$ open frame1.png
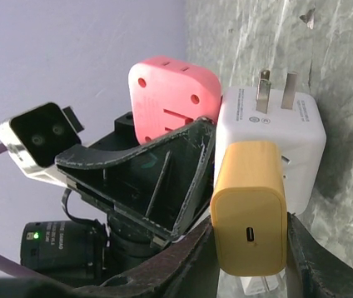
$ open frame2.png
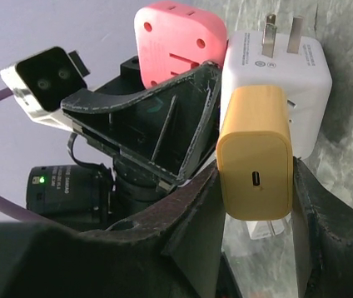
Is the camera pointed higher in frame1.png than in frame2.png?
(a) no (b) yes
b
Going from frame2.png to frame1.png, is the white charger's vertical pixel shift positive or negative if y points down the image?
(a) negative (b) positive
b
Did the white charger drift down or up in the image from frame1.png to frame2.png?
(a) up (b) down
a
